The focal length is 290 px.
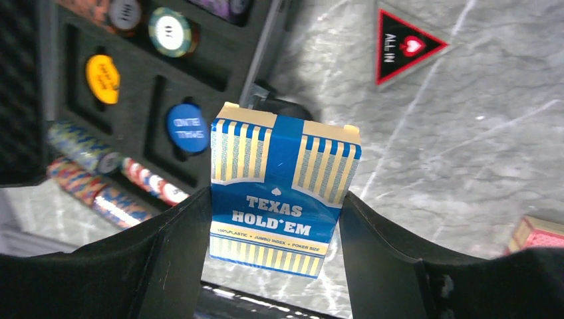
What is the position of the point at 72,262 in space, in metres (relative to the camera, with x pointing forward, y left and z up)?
(0.049, 0.037, -0.018)

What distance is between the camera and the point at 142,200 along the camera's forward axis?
0.316m

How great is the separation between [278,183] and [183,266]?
0.052 m

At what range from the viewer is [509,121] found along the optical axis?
216 mm

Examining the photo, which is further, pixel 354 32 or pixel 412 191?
pixel 412 191

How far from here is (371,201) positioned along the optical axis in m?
0.278

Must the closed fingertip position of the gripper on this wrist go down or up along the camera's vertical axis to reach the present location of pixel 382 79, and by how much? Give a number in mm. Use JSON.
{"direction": "up", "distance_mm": 81}

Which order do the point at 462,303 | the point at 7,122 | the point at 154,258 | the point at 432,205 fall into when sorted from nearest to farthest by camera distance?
the point at 462,303
the point at 154,258
the point at 432,205
the point at 7,122

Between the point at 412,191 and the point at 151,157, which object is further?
the point at 151,157

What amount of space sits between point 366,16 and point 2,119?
0.392 metres

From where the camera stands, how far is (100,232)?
46.2cm

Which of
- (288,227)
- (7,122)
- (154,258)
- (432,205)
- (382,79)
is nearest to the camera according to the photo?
(154,258)

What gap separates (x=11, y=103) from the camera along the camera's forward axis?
309mm

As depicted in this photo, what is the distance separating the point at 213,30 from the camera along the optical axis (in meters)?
0.214

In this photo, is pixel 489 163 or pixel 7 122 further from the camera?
pixel 7 122

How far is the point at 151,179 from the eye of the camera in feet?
1.025

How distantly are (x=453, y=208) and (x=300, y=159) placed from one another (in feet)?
0.646

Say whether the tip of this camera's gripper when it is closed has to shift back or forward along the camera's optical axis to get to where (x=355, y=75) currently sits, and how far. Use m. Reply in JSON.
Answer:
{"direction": "forward", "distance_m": 0.093}

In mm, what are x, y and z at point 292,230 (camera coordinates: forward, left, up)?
(149, -3, -38)

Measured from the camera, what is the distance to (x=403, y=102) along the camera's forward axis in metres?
0.237

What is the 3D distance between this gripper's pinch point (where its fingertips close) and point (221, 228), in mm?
35

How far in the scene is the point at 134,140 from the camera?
284mm

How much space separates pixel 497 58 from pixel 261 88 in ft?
0.568

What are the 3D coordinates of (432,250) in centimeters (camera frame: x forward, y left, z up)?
(7.2, -3.6, -2.3)

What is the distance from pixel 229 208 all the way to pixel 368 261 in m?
0.076

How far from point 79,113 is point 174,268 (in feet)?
0.968

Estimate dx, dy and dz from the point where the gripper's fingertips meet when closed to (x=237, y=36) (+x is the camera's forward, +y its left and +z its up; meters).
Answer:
(0.060, 0.031, 0.107)
